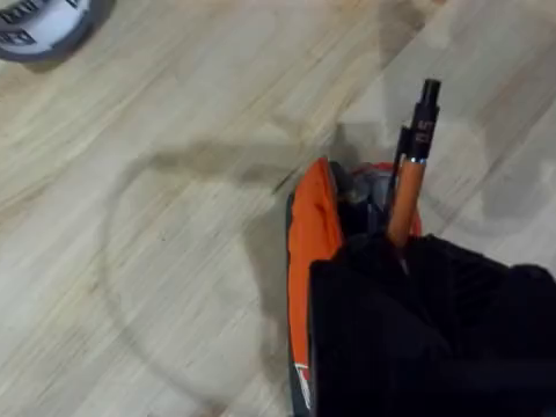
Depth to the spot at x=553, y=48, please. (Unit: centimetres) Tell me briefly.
Looks like 38.3 cm.
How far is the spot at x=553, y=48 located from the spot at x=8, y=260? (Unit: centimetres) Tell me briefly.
It comes to 50.8 cm.
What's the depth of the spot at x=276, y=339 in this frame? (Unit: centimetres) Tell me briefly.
Around 35.3 cm.
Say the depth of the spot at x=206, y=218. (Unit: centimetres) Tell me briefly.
The spot at x=206, y=218 sits about 35.5 cm away.
